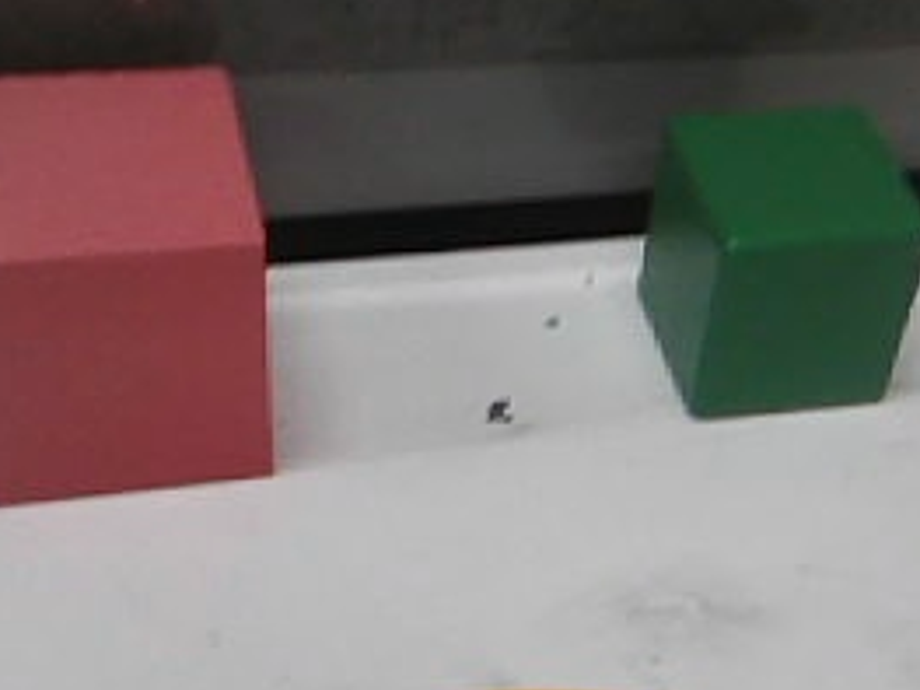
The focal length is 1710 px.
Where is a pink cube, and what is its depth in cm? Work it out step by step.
Pixel: (96, 218)
Endpoints: (88, 76), (108, 492)
Size in pixels = √((108 − 88)² + (492 − 76)²) = 416 px
Physical size ≈ 8.3 cm
Distance from the camera = focal length × physical size ÷ size in pixels = 1710 × 8.3 ÷ 416 = 34.1 cm
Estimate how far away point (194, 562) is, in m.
0.344
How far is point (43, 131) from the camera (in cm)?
33.4
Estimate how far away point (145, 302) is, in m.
0.321
